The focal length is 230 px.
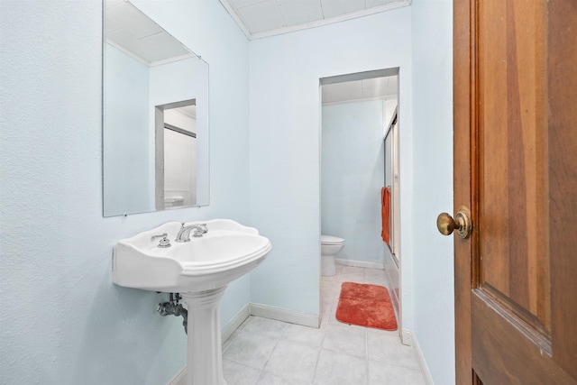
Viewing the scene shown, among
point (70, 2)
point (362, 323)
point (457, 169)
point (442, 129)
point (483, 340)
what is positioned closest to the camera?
point (483, 340)

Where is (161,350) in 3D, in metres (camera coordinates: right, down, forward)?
(-0.60, 0.75, 1.07)

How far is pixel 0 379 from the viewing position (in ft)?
1.94

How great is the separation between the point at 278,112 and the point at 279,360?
1.70 m

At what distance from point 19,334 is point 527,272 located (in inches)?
45.9

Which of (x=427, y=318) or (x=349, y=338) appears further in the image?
(x=349, y=338)

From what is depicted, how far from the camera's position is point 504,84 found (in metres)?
0.36

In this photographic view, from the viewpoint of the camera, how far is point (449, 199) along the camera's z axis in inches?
36.1

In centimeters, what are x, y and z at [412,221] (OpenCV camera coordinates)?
(84, 19, 152)

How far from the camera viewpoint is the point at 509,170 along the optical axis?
356 millimetres

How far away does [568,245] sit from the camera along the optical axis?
25 cm

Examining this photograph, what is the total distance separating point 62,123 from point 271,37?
1.60 metres

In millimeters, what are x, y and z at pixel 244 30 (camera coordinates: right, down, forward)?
(-343, -1272, 1770)

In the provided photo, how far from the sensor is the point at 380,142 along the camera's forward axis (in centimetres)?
292

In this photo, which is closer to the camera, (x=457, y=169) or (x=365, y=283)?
(x=457, y=169)

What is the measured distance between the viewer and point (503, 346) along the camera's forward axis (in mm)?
356

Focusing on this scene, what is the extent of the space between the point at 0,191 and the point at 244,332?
1.52 metres

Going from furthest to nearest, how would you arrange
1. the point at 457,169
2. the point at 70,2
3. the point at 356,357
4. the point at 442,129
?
the point at 356,357 > the point at 442,129 > the point at 70,2 > the point at 457,169

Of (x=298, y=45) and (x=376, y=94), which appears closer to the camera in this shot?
(x=298, y=45)

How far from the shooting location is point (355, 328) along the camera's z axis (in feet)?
5.48

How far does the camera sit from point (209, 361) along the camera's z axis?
999 millimetres

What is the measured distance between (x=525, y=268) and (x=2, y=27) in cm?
126
